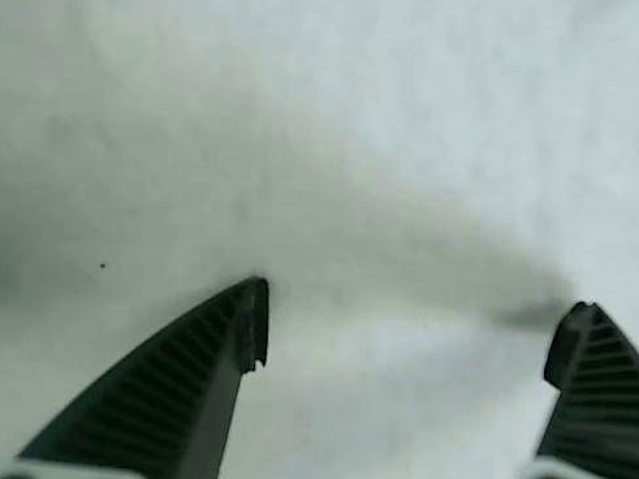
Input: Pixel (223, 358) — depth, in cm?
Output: Looks like 10.2cm.
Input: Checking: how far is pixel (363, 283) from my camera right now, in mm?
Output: Roughly 117mm from the viewpoint.
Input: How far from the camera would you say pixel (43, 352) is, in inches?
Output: I'd estimate 4.8in.
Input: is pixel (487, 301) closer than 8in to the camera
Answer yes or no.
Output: Yes
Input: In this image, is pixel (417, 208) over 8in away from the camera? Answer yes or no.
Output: No
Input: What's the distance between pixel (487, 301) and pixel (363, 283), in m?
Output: About 0.025m.
